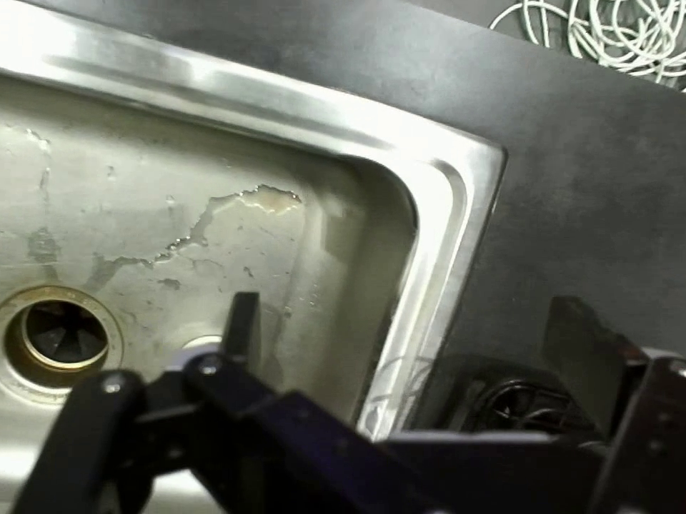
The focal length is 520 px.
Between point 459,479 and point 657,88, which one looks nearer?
point 459,479

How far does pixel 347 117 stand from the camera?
0.308 meters

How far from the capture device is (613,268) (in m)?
0.382

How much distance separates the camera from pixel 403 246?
35.5 centimetres

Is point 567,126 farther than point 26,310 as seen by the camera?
No

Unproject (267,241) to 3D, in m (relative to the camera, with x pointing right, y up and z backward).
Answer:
(-0.067, 0.014, -0.458)

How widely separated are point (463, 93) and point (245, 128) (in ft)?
0.436

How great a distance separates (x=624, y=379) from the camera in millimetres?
128

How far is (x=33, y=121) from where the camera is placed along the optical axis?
390 millimetres

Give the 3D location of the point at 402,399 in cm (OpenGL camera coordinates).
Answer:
(4.2, -10.1, -37.4)

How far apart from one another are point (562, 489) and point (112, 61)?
283 millimetres

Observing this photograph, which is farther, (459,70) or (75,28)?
(459,70)

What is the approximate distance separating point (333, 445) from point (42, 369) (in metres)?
0.490

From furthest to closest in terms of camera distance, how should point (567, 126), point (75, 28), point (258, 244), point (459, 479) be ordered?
point (258, 244), point (567, 126), point (75, 28), point (459, 479)

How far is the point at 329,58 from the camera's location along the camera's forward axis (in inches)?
11.79

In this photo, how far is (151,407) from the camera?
105 millimetres

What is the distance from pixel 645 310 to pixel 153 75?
0.372 meters

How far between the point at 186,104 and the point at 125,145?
148mm

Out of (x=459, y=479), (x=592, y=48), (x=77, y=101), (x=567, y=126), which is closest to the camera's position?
(x=459, y=479)

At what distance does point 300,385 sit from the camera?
19.48 inches

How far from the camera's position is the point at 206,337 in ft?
1.551

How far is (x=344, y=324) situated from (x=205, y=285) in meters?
0.129

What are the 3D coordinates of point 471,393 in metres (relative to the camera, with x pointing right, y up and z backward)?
(0.084, -0.090, -0.349)
